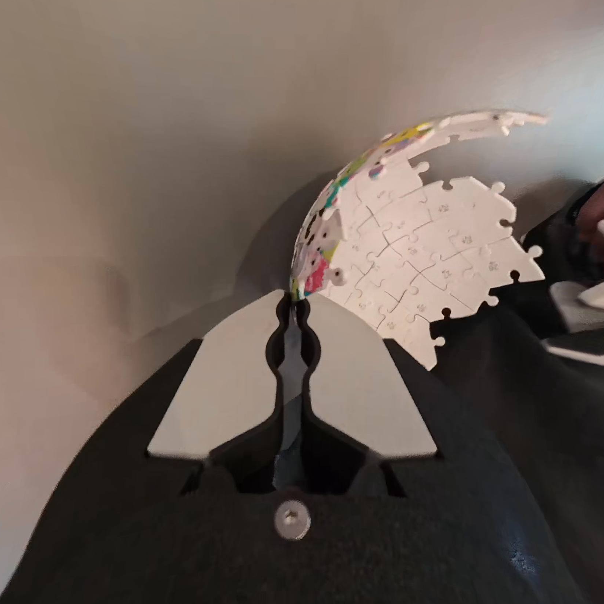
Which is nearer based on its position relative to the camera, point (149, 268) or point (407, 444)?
point (407, 444)

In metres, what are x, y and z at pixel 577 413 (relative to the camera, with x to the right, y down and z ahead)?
(0.214, 0.087, 0.232)

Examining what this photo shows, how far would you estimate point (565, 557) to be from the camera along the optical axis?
19.1 centimetres

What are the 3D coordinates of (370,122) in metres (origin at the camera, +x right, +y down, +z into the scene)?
(0.035, -0.093, 0.159)

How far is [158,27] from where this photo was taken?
10.3 cm

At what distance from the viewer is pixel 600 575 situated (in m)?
0.185

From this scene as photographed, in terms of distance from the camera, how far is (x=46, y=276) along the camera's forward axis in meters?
0.115

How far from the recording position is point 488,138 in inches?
8.27

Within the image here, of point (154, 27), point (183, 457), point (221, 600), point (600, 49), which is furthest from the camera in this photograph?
point (600, 49)

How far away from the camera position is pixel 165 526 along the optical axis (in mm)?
46

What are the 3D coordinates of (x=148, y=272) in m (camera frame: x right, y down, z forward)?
(-0.070, -0.013, 0.134)

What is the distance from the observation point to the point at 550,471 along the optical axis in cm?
21.6

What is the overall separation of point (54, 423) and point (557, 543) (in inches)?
12.38

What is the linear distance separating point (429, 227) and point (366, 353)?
0.107 m

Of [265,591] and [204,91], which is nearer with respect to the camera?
[265,591]

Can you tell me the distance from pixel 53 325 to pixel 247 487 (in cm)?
14.3

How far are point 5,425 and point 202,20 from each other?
0.607 feet

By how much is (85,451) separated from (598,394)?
33.3 cm

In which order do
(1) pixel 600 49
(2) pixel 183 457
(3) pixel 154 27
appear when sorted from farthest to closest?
1. (1) pixel 600 49
2. (3) pixel 154 27
3. (2) pixel 183 457

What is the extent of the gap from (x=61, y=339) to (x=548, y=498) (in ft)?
1.036

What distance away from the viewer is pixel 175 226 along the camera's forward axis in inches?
5.18

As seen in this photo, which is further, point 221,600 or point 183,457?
point 183,457

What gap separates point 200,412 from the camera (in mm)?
70
